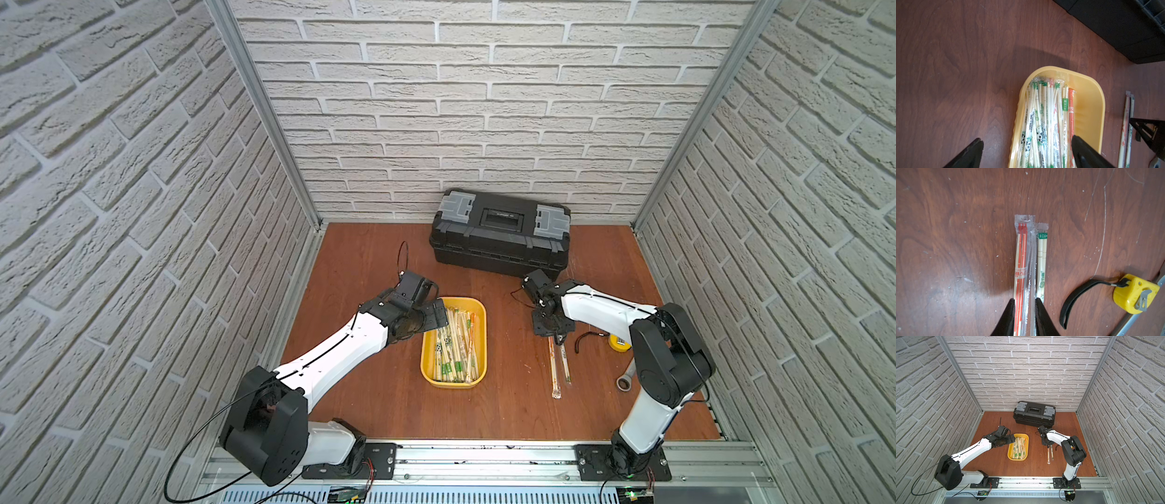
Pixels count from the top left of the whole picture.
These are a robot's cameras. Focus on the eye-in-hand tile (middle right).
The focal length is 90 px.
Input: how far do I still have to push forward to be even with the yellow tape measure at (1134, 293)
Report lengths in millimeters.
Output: 36 millimeters
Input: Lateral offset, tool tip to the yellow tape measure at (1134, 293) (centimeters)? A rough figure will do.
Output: 16 centimeters to the right
